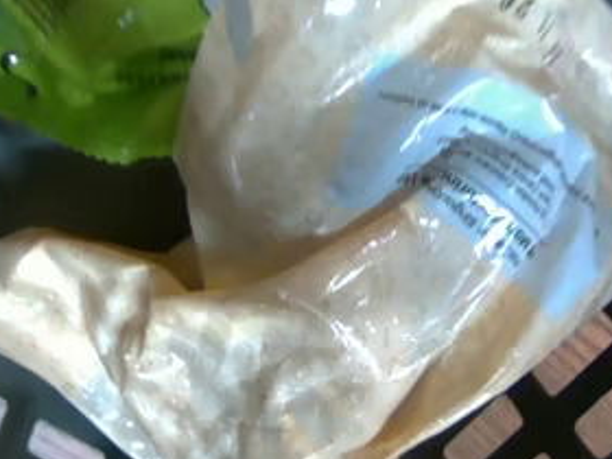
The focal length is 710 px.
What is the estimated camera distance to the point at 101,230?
21.9 centimetres

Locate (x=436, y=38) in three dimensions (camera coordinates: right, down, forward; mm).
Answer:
(25, -37, 137)

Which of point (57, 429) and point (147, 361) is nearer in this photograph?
point (147, 361)

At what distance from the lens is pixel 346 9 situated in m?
0.132

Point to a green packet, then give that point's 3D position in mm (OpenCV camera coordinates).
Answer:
(68,7), at (-50, -47, 147)

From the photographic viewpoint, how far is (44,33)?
15.3 centimetres

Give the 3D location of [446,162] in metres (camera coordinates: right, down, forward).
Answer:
(0.028, -0.013, 0.141)

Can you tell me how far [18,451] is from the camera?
216mm

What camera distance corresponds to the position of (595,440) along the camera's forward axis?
0.179 meters

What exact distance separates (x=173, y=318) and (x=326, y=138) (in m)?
0.051

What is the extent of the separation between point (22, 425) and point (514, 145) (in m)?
0.172

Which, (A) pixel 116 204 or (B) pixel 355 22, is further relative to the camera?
(A) pixel 116 204

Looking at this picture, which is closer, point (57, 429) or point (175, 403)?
point (175, 403)

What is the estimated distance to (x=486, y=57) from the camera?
5.45 inches

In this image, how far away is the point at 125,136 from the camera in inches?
6.53

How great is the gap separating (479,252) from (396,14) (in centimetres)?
5.0

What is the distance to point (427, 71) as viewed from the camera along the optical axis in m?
0.138

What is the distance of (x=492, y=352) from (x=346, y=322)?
3.5 centimetres
